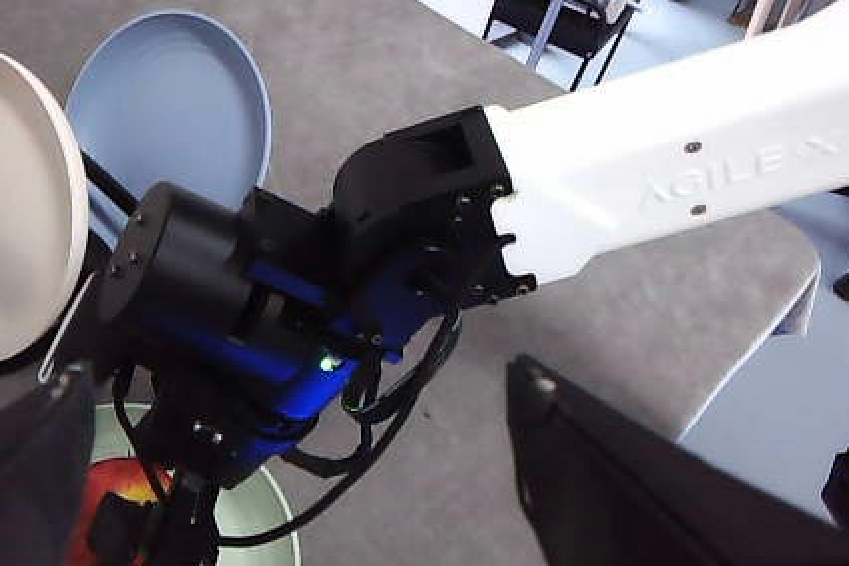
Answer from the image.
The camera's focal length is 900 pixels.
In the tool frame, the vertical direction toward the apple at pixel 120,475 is down.
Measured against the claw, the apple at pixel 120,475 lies left.
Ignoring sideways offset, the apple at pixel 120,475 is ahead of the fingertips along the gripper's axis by 12 inches.
